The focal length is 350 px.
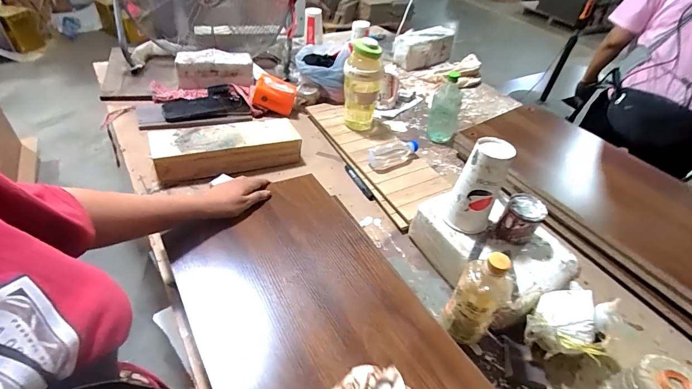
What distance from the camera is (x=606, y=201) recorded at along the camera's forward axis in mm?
852

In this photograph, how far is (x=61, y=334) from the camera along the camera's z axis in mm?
197

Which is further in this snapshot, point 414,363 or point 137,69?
point 137,69

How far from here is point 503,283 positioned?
1.731 feet

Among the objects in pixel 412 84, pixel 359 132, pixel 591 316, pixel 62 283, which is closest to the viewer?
pixel 62 283

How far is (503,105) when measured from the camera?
4.036 ft

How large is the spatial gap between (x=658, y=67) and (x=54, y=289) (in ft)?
5.427

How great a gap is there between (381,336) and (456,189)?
29.6cm

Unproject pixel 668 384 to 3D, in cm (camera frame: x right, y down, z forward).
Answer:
(46.5, 27.4, 50.3)

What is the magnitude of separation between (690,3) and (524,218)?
1127mm

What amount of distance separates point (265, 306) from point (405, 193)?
45.4cm

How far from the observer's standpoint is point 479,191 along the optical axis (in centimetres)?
60.6

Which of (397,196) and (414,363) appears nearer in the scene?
(414,363)

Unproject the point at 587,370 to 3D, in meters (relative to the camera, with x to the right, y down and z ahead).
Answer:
(0.416, 0.304, 0.600)

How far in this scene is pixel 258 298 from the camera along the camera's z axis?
0.525 m

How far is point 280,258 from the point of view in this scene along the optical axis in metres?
0.590

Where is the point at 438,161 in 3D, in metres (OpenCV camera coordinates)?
(0.270, -0.095, 1.017)

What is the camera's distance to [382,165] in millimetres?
900

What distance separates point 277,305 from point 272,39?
1.150 m

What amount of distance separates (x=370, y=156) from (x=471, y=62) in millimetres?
743

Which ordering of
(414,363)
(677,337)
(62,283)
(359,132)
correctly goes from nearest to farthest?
(62,283), (414,363), (677,337), (359,132)

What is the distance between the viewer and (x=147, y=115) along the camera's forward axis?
999mm

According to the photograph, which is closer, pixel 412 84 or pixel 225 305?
pixel 225 305
